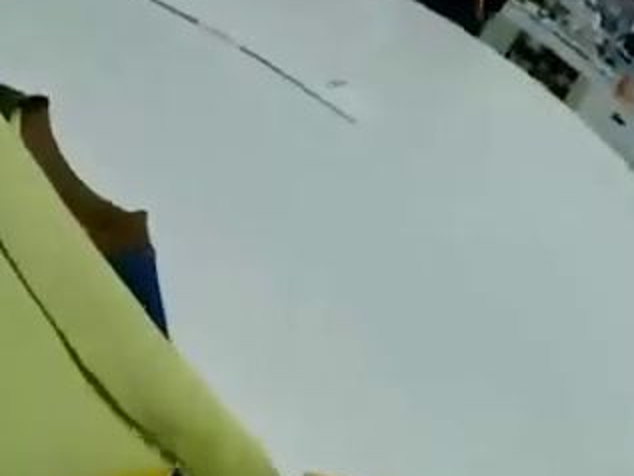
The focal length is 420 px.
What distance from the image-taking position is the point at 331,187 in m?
0.23

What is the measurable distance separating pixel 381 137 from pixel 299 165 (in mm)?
77

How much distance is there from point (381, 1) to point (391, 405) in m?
0.59

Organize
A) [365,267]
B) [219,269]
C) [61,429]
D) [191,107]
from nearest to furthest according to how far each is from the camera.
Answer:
[61,429] → [219,269] → [365,267] → [191,107]

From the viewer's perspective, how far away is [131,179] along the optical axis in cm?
18.5

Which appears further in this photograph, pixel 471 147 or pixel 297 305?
pixel 471 147

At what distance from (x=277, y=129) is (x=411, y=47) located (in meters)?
0.28

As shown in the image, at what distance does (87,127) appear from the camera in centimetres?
19.9

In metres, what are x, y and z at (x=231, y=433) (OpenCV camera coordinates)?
(-0.024, 0.059, 0.117)

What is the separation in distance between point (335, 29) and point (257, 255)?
317 mm

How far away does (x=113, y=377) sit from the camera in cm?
11.7

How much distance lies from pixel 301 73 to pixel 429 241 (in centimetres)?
16.4

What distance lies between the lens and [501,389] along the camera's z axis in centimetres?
18.1

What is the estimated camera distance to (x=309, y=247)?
193 mm

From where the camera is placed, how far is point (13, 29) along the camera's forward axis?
0.26m

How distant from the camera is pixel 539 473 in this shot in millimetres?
159

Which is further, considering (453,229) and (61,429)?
(453,229)

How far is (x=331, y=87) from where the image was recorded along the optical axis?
30.4 cm

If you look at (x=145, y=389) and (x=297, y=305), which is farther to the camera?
(x=297, y=305)

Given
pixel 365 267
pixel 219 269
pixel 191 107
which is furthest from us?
pixel 191 107

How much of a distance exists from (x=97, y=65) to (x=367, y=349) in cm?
24.4

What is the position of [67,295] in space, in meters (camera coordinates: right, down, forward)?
(-0.089, 0.020, 0.132)

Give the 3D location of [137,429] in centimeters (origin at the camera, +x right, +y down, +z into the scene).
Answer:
(-5.3, 5.9, 11.2)
